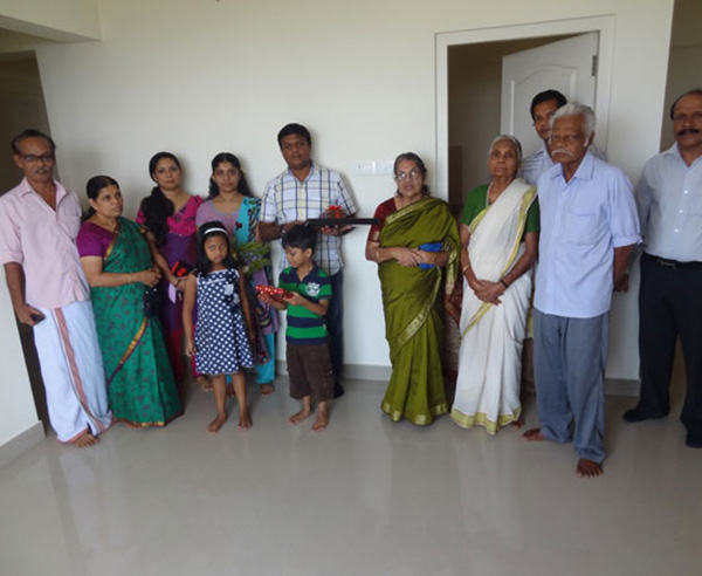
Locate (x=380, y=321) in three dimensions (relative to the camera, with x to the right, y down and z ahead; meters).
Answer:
(0.19, 0.21, 3.29)

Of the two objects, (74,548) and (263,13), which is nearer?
(74,548)

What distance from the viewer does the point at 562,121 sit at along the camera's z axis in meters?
2.09

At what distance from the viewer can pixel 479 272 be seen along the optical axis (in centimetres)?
256

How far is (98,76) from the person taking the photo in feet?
11.2

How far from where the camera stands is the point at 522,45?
4820 millimetres

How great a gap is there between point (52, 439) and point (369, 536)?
1.95 m

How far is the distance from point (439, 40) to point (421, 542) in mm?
2521

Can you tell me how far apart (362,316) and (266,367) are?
0.70 meters

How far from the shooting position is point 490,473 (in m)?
2.33

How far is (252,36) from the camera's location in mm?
3094

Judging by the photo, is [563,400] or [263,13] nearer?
[563,400]

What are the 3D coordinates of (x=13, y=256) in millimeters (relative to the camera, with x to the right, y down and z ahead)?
(-1685, -155, 2559)

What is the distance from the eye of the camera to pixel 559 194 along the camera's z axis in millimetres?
2180

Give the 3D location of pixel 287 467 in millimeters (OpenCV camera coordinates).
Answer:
(-306, 862, 2461)

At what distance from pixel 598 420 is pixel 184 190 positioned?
9.21 feet

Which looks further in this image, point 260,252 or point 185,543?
point 260,252

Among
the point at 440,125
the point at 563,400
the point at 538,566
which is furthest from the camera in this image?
the point at 440,125

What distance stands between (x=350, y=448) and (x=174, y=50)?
2650 millimetres

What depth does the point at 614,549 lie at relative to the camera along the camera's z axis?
185 cm

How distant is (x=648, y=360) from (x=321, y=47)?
8.19ft

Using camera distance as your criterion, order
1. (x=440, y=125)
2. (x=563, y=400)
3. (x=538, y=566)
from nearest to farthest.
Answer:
(x=538, y=566)
(x=563, y=400)
(x=440, y=125)

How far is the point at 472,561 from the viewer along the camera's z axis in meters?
1.84
